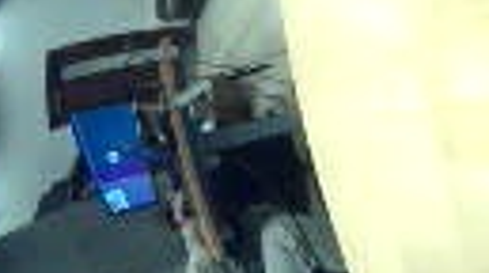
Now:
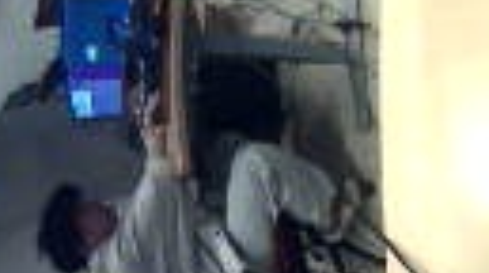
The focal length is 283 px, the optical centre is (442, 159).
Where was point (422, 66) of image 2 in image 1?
[354, 211]
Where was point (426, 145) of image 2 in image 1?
[375, 270]
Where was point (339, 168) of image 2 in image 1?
hidden
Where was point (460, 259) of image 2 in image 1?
out of view
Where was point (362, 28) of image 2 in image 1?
hidden
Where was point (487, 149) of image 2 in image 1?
out of view
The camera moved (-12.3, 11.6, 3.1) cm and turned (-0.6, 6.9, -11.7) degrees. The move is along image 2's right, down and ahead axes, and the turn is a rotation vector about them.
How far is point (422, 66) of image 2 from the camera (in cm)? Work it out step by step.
Same point in image 1: (354, 211)
Lens distortion: small
With the camera's turn undone = (354, 211) rotated by (0.6, -6.9, 11.7) degrees = (306, 187)
Parallax in y = 187 − 66 = 121 px
Pixels from centre = 187 − 159 = 28 px
Depth = (focal length × move down − pixels from centre × move ahead) ÷ parallax = (283 × 11.6 − 28 × 3.1) ÷ 121 = (3282.8 − 86.8) ÷ 121 = 3196 ÷ 121 = 26.4 cm
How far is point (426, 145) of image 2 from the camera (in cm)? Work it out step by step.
Same point in image 1: (375, 270)
Lens distortion: too large to triangulate
Depth ≈ 26.9 cm
